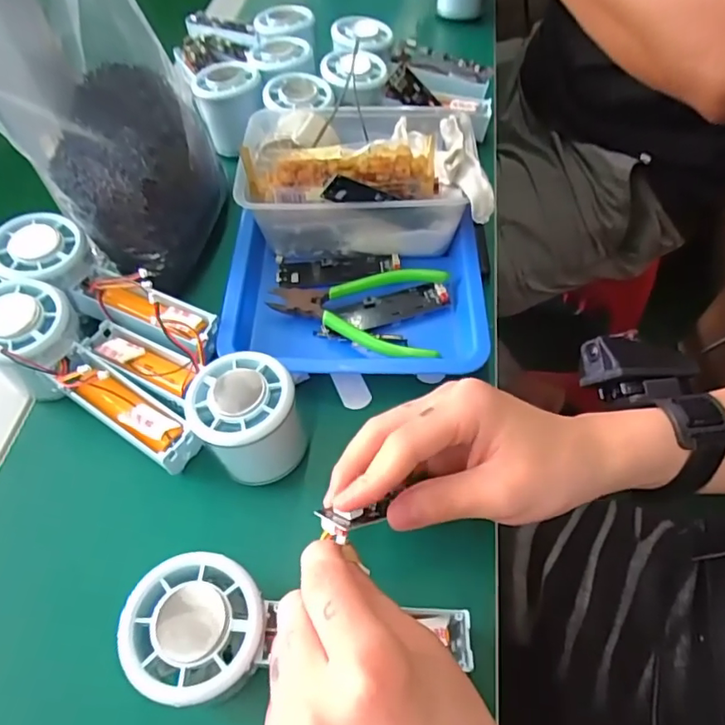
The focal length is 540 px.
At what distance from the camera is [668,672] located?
0.307 meters

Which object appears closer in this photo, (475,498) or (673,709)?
(475,498)

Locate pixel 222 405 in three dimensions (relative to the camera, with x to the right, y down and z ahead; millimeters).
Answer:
(-73, 22, 282)

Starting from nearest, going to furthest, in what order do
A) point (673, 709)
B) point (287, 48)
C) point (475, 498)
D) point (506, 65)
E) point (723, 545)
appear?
point (475, 498)
point (673, 709)
point (723, 545)
point (287, 48)
point (506, 65)

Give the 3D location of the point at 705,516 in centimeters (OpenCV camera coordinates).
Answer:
(23.6, 10.6, 37.2)

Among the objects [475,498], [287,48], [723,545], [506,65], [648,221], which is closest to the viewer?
[475,498]

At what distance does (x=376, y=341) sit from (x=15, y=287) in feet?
0.728

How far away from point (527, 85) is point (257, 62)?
44.4 cm

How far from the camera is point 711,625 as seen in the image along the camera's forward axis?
0.311 metres

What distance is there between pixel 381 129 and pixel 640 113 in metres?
0.375

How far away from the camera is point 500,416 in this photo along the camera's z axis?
0.257 m

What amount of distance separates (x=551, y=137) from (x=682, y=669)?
60.9 centimetres

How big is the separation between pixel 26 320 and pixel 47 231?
0.243 ft

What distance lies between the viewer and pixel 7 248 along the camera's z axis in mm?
345

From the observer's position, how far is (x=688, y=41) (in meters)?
0.424

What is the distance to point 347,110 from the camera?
42.2 centimetres

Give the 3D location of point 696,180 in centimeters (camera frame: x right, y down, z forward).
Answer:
(41.4, -22.6, 67.1)

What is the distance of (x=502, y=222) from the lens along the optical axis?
2.268 ft

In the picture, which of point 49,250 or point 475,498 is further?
point 49,250

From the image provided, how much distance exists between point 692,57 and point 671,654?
1.411 ft

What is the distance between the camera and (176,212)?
369mm

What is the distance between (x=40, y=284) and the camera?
330 mm

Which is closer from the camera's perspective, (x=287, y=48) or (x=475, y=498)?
(x=475, y=498)
